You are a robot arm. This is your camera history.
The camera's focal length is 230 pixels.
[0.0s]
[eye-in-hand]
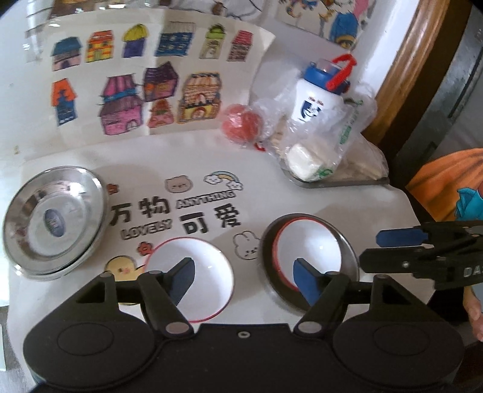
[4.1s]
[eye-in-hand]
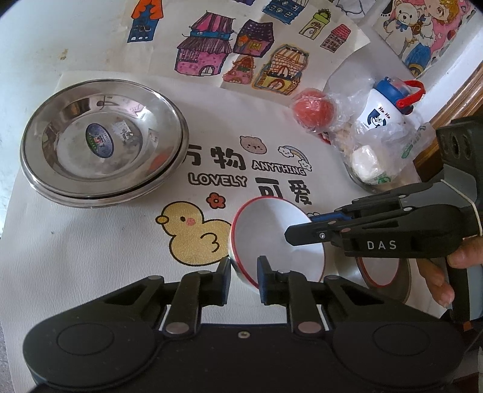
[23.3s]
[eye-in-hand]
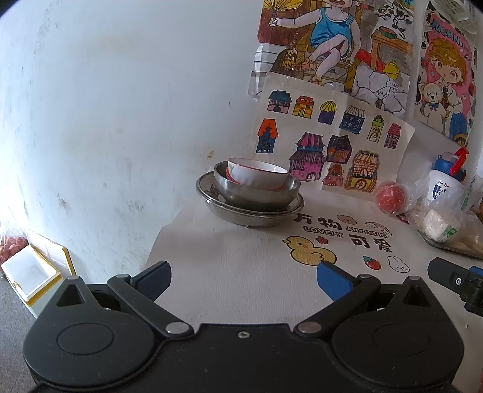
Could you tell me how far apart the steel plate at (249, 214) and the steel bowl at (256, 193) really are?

~1.2 in

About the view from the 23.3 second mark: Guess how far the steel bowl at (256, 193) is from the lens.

~11.3 in

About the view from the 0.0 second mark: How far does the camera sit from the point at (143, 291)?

~3.2 in

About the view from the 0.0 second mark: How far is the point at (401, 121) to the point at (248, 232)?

~21.8 in

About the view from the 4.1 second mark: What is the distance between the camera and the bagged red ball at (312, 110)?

~13.6 in

